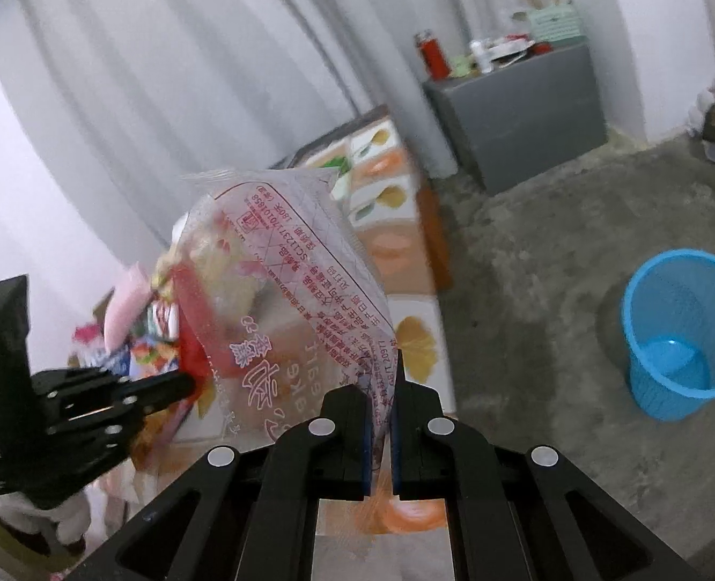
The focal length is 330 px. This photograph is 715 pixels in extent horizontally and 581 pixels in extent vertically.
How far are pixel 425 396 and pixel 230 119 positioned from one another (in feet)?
4.41

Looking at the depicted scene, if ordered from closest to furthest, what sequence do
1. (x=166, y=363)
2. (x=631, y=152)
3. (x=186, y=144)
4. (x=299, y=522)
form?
(x=299, y=522), (x=166, y=363), (x=631, y=152), (x=186, y=144)

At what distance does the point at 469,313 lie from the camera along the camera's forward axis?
778mm

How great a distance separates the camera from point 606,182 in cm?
78.3

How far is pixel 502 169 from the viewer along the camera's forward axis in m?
0.96

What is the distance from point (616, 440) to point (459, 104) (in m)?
0.93

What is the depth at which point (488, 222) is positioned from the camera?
0.96m

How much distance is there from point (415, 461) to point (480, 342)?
2.282 ft

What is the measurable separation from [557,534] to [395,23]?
1316 millimetres

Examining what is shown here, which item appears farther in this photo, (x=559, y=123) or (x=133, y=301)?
(x=559, y=123)

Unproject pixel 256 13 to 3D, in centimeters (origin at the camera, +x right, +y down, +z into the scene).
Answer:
(-37.1, -92.9, 78.9)

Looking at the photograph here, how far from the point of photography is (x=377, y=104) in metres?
1.03

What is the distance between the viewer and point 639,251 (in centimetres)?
58.8

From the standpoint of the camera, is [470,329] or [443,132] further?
[443,132]

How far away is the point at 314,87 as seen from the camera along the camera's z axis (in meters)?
1.00

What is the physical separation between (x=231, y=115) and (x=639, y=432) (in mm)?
1546

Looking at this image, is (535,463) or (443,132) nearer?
(535,463)

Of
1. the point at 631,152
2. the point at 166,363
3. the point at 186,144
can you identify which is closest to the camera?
the point at 166,363

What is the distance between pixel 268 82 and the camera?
104.0 centimetres

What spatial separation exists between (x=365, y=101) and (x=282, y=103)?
0.34 m

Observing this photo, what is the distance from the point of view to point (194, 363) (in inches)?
7.88

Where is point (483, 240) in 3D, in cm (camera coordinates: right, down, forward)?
(37.1, -14.9, 92.2)

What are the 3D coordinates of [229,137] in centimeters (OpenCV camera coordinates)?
(-52.6, -60.6, 116.1)
